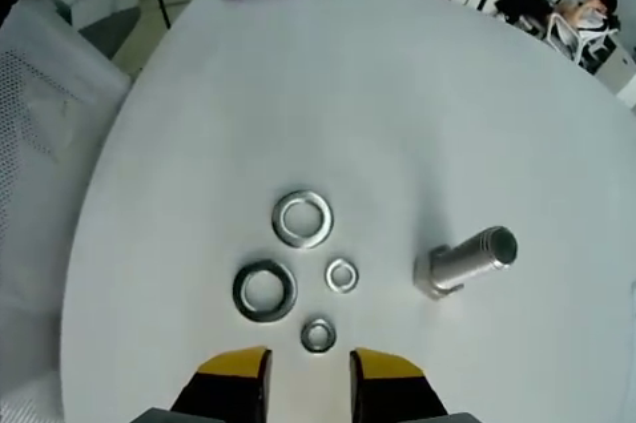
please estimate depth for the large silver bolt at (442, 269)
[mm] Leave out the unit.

133

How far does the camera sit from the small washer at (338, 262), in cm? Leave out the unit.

15.8

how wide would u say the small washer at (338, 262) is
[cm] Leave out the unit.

2.0

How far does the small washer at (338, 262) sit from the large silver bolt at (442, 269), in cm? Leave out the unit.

5.8

